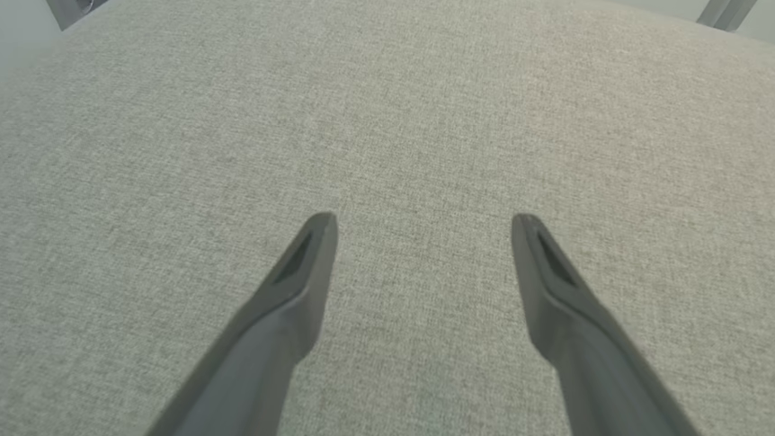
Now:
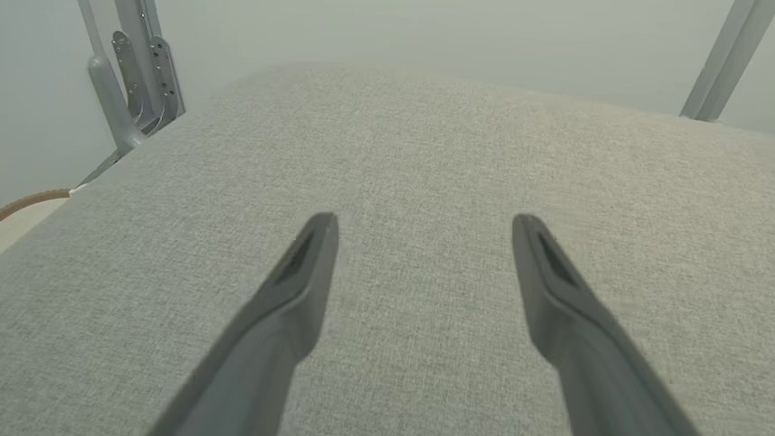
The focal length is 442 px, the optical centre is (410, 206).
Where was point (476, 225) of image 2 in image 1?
[442, 151]
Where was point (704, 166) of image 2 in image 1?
[723, 86]
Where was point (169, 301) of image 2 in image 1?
[51, 241]
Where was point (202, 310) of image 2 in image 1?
[91, 253]
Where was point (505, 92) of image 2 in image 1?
out of view
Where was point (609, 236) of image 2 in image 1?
[601, 170]
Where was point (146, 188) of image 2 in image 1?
[42, 94]
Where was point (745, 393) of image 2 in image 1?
[740, 369]
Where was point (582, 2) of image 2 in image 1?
out of view
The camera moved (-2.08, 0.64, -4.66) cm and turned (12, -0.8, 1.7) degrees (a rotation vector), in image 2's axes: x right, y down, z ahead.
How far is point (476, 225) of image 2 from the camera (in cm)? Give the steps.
Same point in image 1: (442, 151)
Lens distortion: small
Without the rotation = (442, 151) rotated by (-12, 0.8, -1.7) degrees = (448, 243)
Shift in x = 448 - 476 = -28 px
Pixels from centre = 448 - 410 = 38 px
Depth = (focal length * move right - pixels from centre * move ahead) / shift = (442 * (-2.08) - 38 * (-4.66)) / (-28) = (-919.36 - (-177.08)) / (-28) = -742.28 / (-28) = 26.5 cm
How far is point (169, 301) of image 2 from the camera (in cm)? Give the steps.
Same point in image 1: (51, 241)
Lens distortion: too large to triangulate
Depth ~ 20.7 cm
